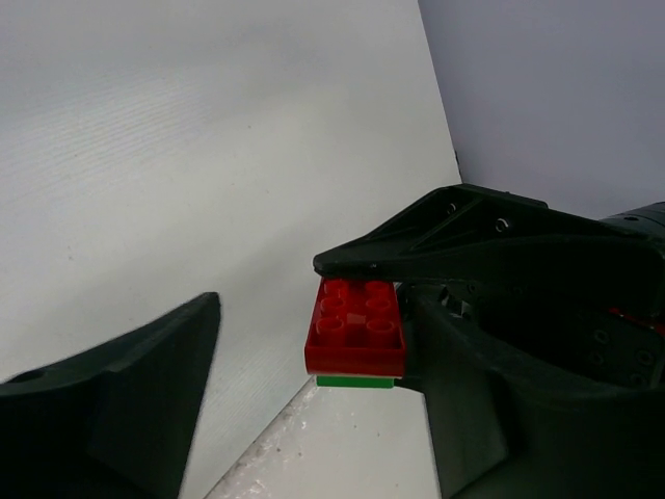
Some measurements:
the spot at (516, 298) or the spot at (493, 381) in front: the spot at (493, 381)
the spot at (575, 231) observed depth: 0.147 m
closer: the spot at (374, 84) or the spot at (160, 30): the spot at (160, 30)
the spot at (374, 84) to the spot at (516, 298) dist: 0.444 m
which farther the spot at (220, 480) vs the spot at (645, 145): the spot at (645, 145)
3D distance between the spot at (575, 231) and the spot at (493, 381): 0.099 m
